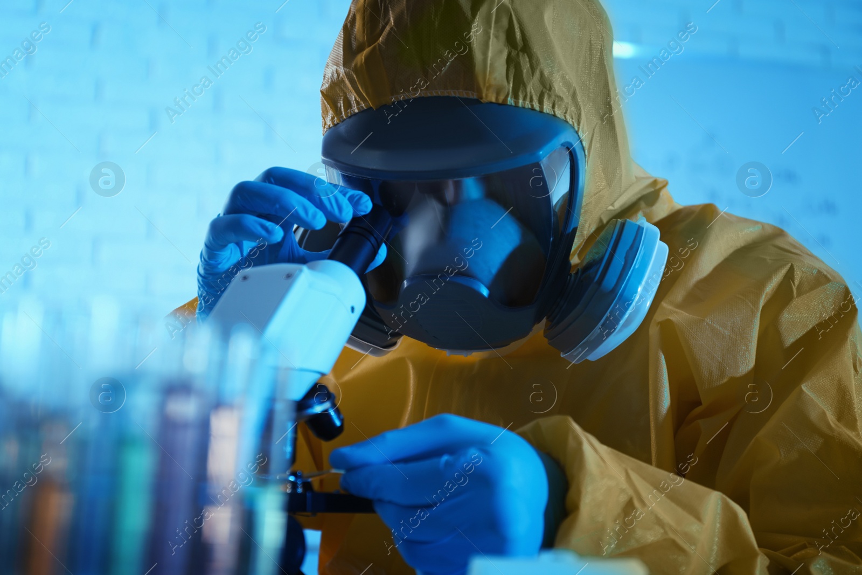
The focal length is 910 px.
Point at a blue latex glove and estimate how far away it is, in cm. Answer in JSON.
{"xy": [270, 226], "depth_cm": 62.9}
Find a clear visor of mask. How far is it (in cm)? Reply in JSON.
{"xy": [472, 228], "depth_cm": 63.4}
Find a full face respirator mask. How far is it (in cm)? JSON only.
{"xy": [486, 231], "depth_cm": 63.7}
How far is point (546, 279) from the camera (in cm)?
64.6
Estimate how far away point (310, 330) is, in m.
0.478
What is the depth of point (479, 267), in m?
0.629
